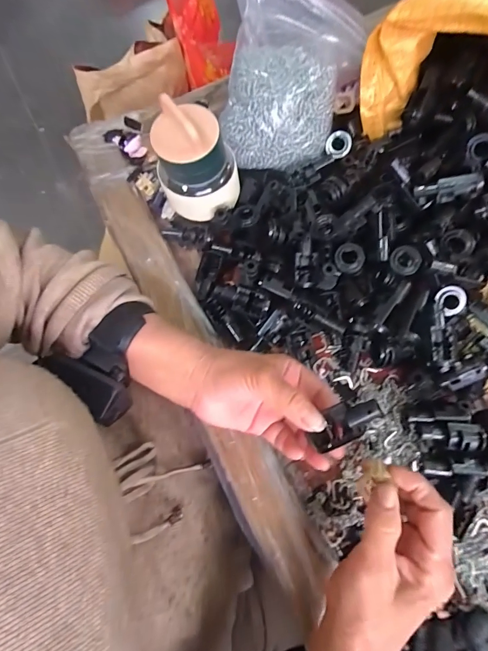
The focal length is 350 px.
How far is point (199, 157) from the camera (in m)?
0.304
